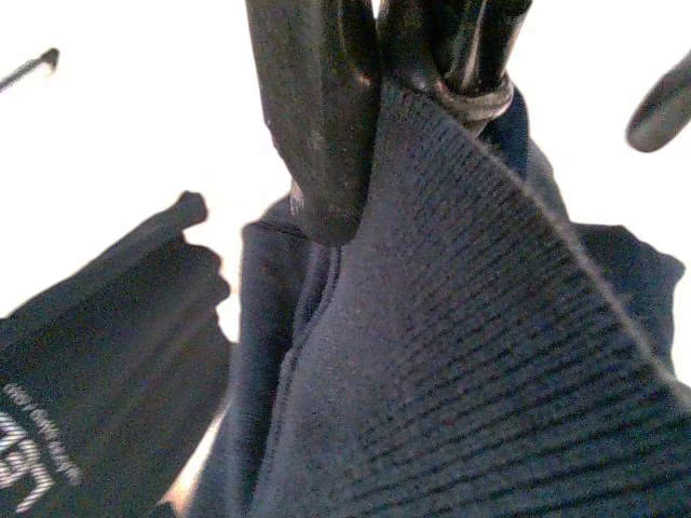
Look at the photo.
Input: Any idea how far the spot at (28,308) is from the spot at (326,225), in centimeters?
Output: 45.0 centimeters
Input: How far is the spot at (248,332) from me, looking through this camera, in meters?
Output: 0.113 meters
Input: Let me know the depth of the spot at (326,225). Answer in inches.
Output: 3.0 inches
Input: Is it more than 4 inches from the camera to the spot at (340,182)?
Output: No
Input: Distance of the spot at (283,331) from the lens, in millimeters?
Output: 113 millimeters
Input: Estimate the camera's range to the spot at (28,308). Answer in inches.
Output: 16.1 inches
